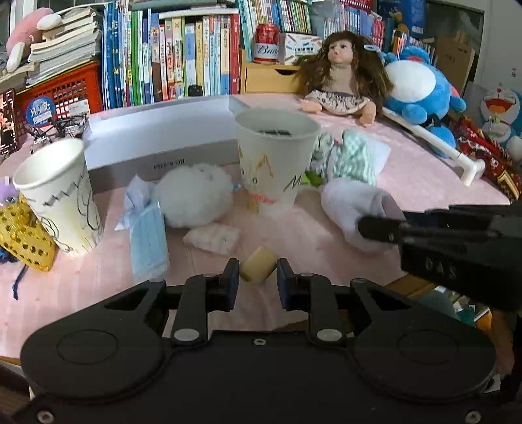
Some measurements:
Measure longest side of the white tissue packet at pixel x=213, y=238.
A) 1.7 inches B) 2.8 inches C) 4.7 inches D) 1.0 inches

A

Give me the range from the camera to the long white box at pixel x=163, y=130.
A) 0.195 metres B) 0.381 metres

B

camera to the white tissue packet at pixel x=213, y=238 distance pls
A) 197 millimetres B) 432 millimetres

A

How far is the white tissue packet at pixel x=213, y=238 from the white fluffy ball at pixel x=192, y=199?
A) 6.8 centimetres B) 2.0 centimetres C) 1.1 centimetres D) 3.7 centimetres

D

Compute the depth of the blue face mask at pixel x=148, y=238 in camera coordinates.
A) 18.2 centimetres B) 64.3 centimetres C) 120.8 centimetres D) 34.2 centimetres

A

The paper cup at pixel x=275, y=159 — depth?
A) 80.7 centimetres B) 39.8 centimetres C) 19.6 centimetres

C

